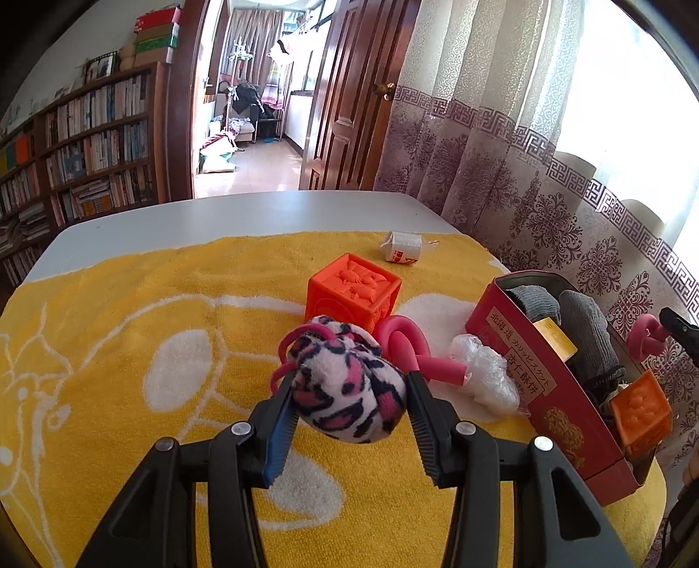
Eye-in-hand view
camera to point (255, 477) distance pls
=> I'd say 6.3 cm.
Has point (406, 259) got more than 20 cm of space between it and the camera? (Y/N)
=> Y
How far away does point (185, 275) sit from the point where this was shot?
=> Close to 24.0 cm.
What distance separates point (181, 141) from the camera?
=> The depth is 104.5 cm.
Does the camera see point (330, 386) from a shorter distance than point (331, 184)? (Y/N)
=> Y
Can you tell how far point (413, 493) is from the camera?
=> I'd estimate 13.3 cm.
